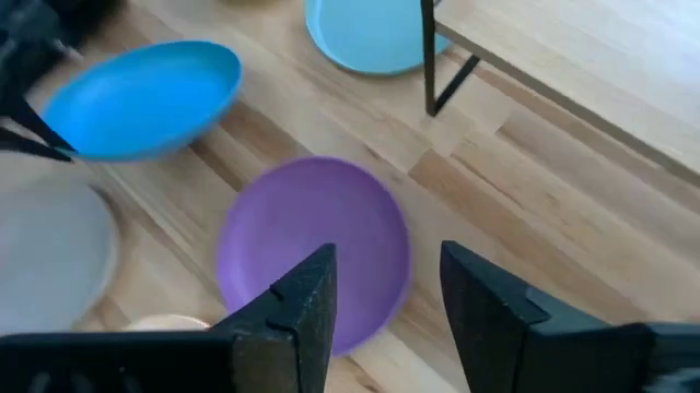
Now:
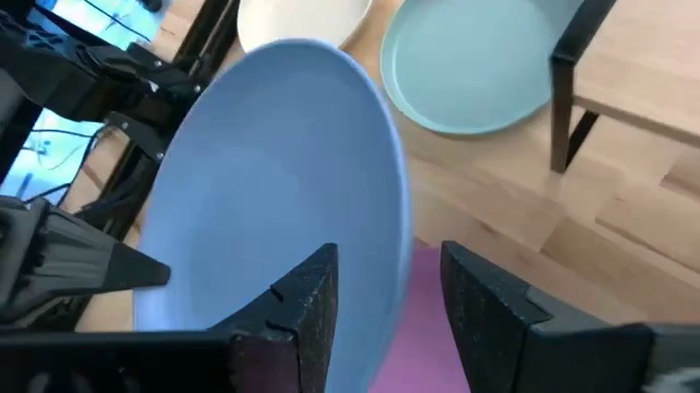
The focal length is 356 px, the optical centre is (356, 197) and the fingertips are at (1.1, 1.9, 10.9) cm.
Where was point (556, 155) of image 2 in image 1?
[428, 99]
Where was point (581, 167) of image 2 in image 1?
[446, 114]
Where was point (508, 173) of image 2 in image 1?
[394, 111]
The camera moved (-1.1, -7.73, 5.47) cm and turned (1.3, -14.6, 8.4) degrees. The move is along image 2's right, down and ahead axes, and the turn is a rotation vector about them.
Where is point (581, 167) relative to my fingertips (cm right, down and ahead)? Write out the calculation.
In image 1: (446, 114)
Lens distortion: small
Without the rotation = (446, 114) rotated by (-1.3, 14.6, -8.4) degrees = (536, 94)
Shift in y = 94 - 167 = -73 px
Pixels from centre = 94 - 197 = -103 px
Depth = (focal length * move down - pixels from centre * move ahead) / shift = (356 * (-7.73) - (-103) * 5.47) / (-73) = (-2751.88 - (-563.41)) / (-73) = -2188.47 / (-73) = 30.0 cm
Right of the camera ~ 19.1 cm
Down from the camera ~ -2.6 cm
Offset = (right, down, depth) - fingertips = (19.1, -2.6, 30.0) - (1.1, 1.9, 10.9) = (18.0, -4.5, 19.1) cm
Between the fingers? no
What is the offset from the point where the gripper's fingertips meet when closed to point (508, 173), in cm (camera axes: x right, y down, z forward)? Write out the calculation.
In image 1: (394, 111)
Lens distortion: small
Without the rotation = (394, 111) rotated by (-1.3, 14.6, -8.4) degrees = (476, 103)
Shift in y = 103 - 173 = -70 px
Pixels from centre = 103 - 197 = -94 px
Depth = (focal length * move down - pixels from centre * move ahead) / shift = (356 * (-7.73) - (-94) * 5.47) / (-70) = (-2751.88 - (-514.18)) / (-70) = -2237.7 / (-70) = 32.0 cm
Right of the camera = (x - centre x) * depth / focal length = (508 - 356) * 32.0 / 356 = 13.7 cm
Down from the camera = (y - centre y) * depth / focal length = (173 - 197) * 32.0 / 356 = -2.2 cm
Offset = (right, down, depth) - fingertips = (13.7, -2.2, 32.0) - (1.1, 1.9, 10.9) = (12.6, -4.1, 21.1) cm
Between the fingers? no
